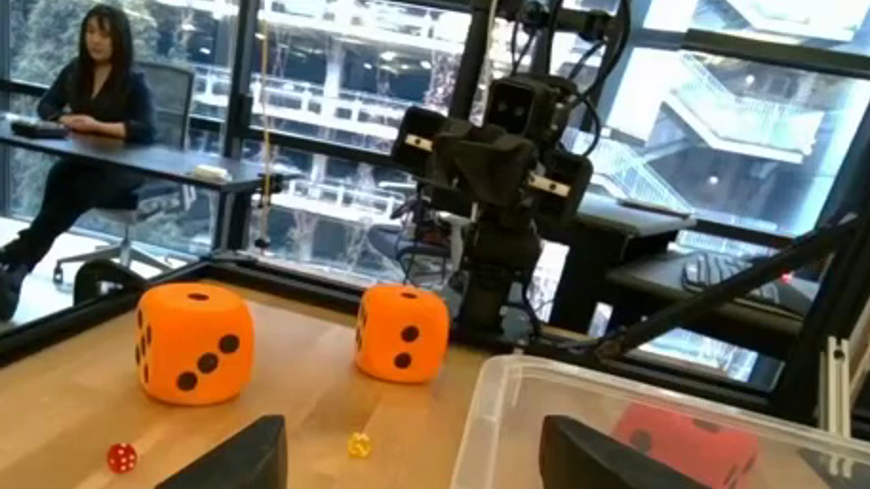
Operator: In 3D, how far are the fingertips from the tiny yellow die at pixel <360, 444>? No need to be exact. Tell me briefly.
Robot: 31 cm away.
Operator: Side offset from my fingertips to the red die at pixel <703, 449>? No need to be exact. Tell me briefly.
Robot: From here, 15 cm to the right.
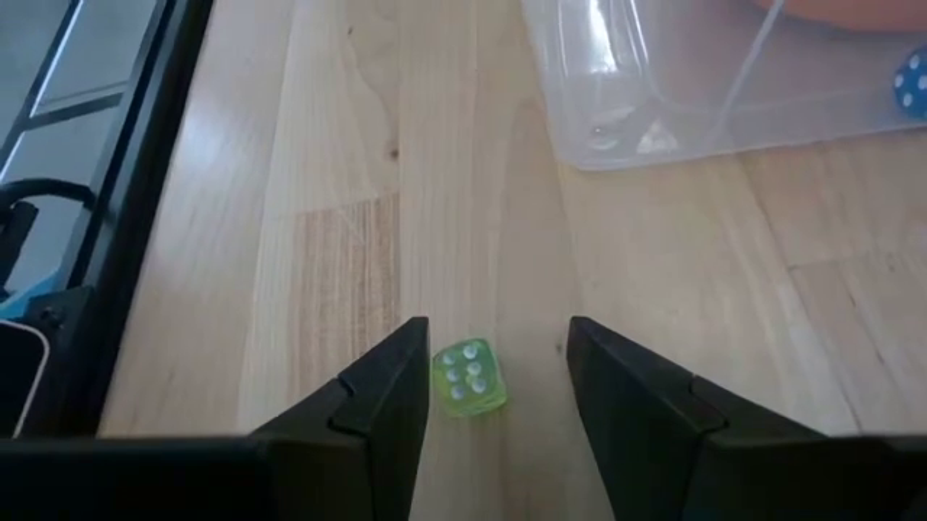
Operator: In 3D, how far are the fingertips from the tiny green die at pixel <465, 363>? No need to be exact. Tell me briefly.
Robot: 1 cm away.
